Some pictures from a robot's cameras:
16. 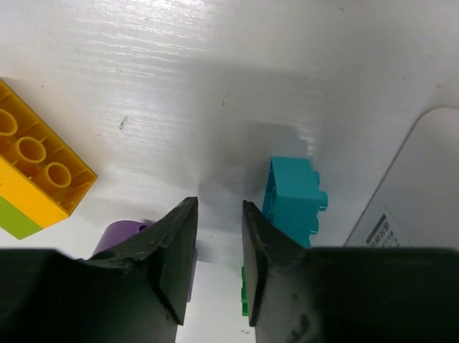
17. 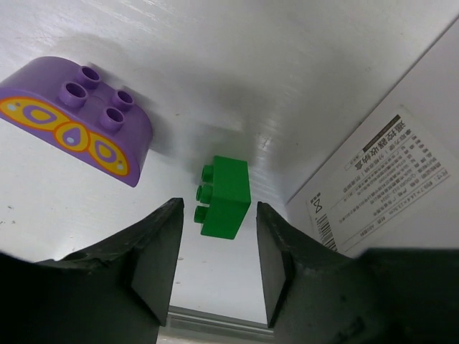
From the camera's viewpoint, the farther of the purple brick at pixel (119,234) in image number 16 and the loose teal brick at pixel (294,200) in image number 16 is the purple brick.
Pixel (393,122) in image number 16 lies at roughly 12.9 centimetres from the camera.
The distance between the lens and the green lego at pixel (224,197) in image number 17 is 13.4 centimetres.
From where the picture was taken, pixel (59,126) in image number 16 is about 13.9 centimetres away.
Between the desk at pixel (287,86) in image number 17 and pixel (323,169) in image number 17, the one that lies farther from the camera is pixel (323,169) in image number 17.
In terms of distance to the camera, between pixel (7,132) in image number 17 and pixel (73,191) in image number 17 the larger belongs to pixel (73,191) in image number 17.
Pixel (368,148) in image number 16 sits 13.7 centimetres from the camera.
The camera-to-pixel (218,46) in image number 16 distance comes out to 11.4 centimetres.
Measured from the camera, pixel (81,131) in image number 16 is 14.0 centimetres away.
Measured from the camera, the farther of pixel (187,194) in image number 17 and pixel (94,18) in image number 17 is pixel (187,194) in image number 17.
